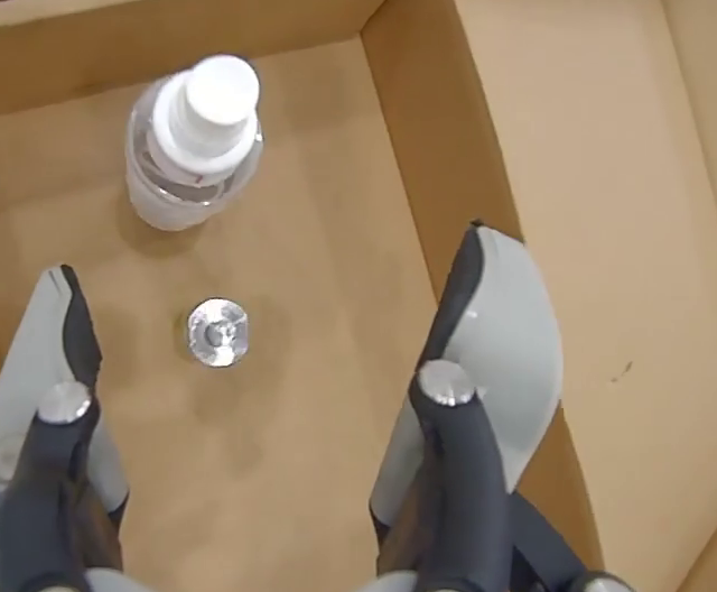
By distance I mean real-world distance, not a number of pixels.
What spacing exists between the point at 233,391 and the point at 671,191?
0.26 metres

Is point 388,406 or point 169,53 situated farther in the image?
point 388,406

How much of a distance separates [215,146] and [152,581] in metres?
0.21

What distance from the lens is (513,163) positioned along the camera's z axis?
21.9 cm

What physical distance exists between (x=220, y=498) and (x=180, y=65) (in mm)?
196

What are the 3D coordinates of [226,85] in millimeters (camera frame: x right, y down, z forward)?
(-27, -42, 103)

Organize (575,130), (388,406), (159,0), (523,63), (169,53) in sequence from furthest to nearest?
1. (388,406)
2. (575,130)
3. (523,63)
4. (169,53)
5. (159,0)

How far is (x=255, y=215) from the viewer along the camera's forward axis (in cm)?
24.4

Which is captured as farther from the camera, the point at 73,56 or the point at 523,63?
the point at 523,63

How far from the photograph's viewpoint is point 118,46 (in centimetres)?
18.7

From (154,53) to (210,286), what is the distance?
0.10m

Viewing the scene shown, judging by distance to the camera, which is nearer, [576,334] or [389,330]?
[576,334]

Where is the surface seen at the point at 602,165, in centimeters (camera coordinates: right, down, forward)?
(11.3, -6.1, 26.2)

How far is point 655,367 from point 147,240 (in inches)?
9.91

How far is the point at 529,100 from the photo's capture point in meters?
0.23

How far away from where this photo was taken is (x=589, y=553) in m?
0.25

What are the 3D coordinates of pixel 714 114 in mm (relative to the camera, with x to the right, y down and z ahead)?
(213, -109, 336)

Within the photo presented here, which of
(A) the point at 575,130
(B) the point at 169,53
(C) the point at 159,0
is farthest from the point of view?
(A) the point at 575,130

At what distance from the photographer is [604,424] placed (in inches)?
9.82

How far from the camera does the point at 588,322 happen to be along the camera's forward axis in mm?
246

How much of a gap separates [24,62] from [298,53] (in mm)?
123

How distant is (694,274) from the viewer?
0.32 metres

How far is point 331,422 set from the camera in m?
0.26
